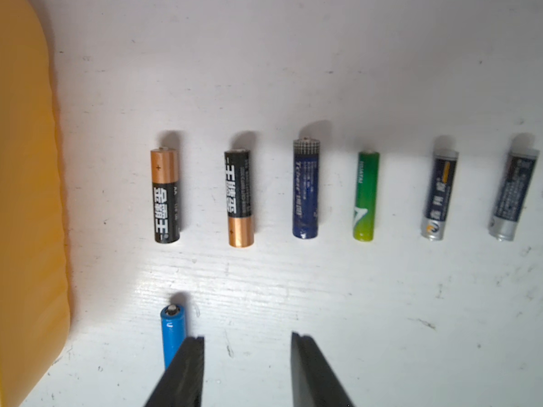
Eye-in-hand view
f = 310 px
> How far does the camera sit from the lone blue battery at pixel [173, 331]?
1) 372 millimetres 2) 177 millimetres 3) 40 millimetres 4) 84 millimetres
2
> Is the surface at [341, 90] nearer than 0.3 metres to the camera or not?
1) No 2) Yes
2
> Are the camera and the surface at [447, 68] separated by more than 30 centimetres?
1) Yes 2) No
2
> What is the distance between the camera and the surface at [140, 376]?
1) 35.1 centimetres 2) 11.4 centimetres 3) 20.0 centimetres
3
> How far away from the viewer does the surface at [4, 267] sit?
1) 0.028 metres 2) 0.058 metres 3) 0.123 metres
3
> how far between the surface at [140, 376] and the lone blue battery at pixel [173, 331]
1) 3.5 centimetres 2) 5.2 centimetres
2
